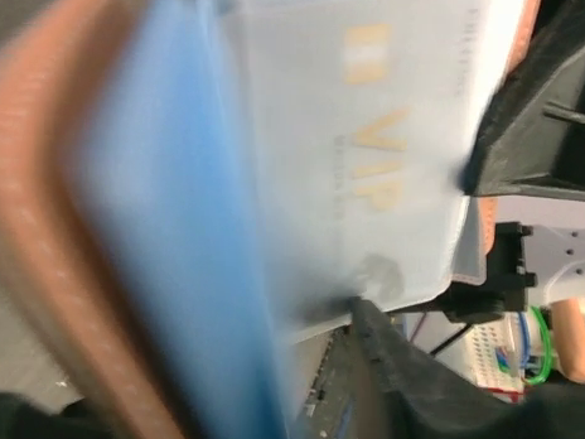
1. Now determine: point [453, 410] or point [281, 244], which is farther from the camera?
point [281, 244]
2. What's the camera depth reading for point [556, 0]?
approx. 155 mm
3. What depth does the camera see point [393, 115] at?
approx. 127 mm
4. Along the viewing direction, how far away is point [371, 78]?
approx. 120 mm
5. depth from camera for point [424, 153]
approx. 137 mm
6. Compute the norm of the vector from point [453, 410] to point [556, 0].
approx. 135 mm
